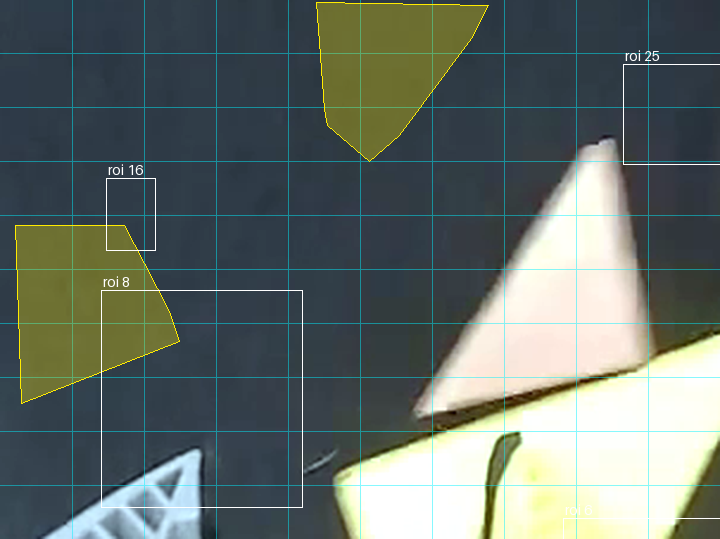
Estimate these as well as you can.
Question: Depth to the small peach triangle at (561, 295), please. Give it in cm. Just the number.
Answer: 17

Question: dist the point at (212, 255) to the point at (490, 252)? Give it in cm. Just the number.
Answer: 4

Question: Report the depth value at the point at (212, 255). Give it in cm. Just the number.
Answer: 17

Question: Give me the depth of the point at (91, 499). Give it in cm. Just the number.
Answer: 17

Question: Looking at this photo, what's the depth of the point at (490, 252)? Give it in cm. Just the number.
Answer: 17

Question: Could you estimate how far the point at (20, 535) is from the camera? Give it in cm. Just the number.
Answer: 16

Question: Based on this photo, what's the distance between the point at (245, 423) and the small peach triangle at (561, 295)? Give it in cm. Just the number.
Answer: 5

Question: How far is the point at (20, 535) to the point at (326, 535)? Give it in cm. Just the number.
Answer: 5

